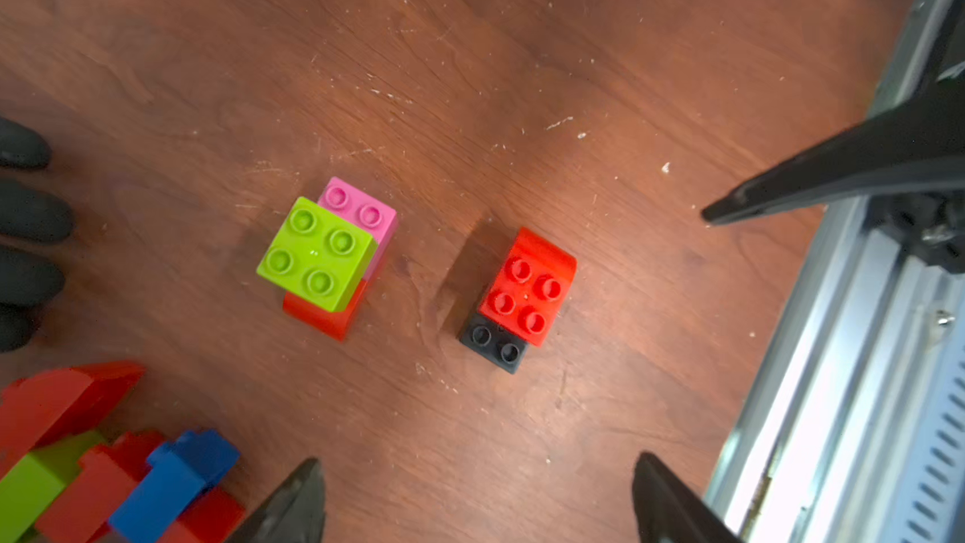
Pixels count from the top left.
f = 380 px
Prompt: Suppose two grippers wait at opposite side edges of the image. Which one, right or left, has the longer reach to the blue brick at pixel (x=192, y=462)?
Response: right

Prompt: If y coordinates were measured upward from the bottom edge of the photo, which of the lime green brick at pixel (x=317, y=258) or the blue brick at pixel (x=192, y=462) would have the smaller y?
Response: the blue brick

